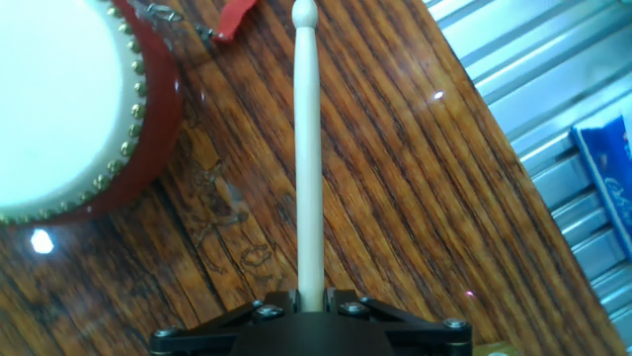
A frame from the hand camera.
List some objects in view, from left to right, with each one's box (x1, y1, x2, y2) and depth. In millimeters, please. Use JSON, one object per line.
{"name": "red drum", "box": [0, 0, 183, 225], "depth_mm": 269}
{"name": "blue packet", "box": [573, 116, 632, 258], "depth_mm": 385}

